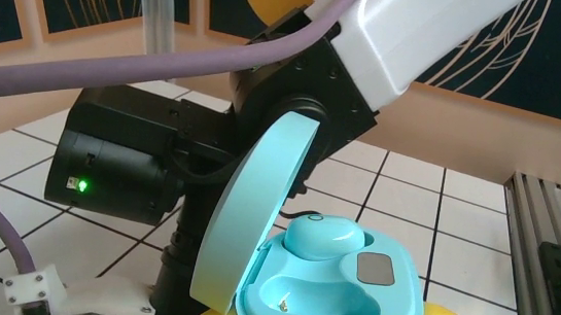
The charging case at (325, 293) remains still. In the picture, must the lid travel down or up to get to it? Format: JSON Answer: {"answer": "down"}
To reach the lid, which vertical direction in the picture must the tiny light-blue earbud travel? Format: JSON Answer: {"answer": "up"}
